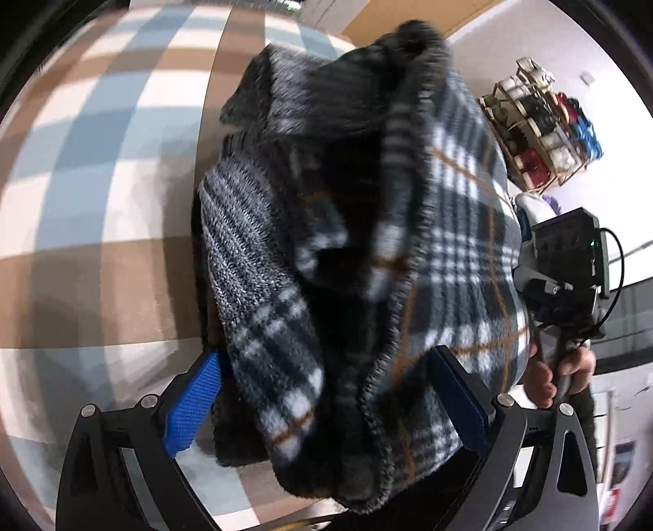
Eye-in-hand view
Q: The surface at <474, 419> vs the surface at <380, 269>, which is nearer the lens? Tell me briefly.
A: The surface at <474, 419>, it seems.
Q: Which of the surface at <174, 391> and the surface at <481, 363> is at the front, depth-wise? Answer in a sentence.
A: Pretty sure it's the surface at <174, 391>.
Q: how far away is the surface at <145, 404> from the camera in this shot
Report lengths in centimetres. Answer in a sentence.
A: I'd say 6.1 centimeters.
Q: Looking at this photo, what's the depth of the surface at <147, 303> in centimetres? Answer in a sentence.
A: It's about 11.7 centimeters away.
Q: Say the depth of the surface at <356, 439>. Report lengths in centimetres. Tell me briefly.
A: 9.5 centimeters, roughly.
